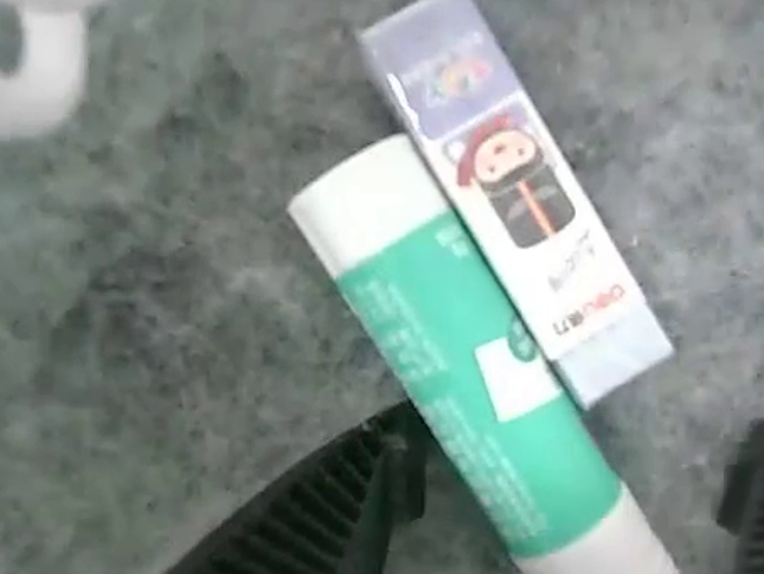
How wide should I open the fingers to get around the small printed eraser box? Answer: 1.7 cm.
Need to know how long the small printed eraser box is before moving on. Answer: 6.2 cm.
